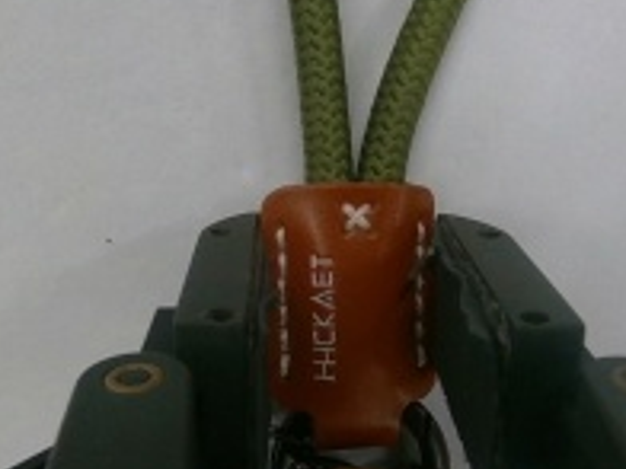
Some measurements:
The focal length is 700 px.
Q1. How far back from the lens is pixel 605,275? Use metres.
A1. 0.117 m

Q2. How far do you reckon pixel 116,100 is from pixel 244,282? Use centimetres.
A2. 4.6 cm

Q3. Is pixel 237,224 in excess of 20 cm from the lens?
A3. No

